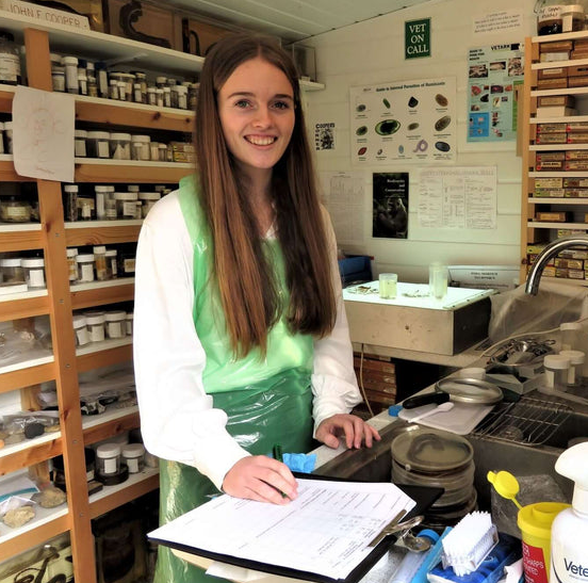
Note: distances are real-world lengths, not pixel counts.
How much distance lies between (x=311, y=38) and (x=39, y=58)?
5.67ft

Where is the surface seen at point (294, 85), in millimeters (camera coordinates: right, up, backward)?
(1, 468, -1404)

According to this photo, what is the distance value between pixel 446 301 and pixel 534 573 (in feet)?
5.67

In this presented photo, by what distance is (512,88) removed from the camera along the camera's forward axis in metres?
2.60

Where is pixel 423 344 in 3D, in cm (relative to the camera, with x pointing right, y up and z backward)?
(49, -20, -232)

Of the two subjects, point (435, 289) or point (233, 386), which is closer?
point (233, 386)

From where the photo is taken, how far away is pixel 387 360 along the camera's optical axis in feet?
8.41

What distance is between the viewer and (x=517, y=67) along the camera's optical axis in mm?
2585

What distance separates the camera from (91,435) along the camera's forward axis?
215cm

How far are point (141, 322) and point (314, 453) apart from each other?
1.43 feet

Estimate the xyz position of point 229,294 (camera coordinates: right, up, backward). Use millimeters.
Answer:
(-134, -7, -1282)

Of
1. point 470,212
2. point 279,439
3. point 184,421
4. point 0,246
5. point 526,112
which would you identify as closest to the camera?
point 184,421

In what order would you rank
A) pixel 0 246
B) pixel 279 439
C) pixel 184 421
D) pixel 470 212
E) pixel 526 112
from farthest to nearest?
pixel 470 212
pixel 526 112
pixel 0 246
pixel 279 439
pixel 184 421

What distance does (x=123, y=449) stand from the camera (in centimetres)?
231

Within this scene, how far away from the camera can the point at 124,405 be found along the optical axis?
226 centimetres

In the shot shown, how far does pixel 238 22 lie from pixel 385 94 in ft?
2.55

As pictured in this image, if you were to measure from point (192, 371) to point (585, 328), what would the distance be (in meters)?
1.12

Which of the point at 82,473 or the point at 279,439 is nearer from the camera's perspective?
the point at 279,439

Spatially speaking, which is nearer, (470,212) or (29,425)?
(29,425)

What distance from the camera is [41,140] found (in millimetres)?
1863

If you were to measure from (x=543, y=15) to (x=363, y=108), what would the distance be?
1022 millimetres

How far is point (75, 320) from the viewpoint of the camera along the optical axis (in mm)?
2094

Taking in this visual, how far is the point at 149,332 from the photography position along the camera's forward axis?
1.21m
